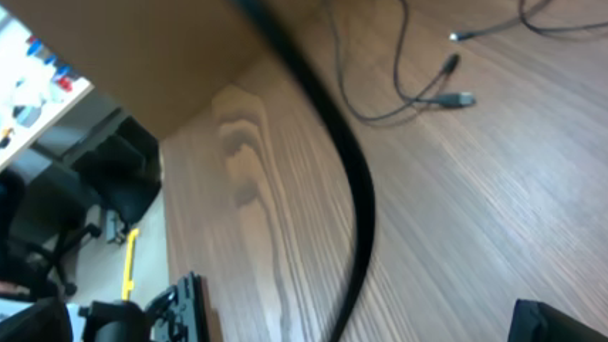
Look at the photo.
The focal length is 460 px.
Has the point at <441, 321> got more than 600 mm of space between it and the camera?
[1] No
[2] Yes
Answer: 1
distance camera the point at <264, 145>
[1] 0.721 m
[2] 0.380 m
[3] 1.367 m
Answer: 1
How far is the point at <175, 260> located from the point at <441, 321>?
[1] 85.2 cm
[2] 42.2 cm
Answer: 2
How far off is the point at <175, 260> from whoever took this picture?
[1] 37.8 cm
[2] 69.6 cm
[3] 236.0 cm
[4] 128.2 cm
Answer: 2
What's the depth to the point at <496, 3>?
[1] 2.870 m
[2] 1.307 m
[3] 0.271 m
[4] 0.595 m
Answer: 4
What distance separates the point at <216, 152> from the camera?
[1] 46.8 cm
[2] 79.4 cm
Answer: 2
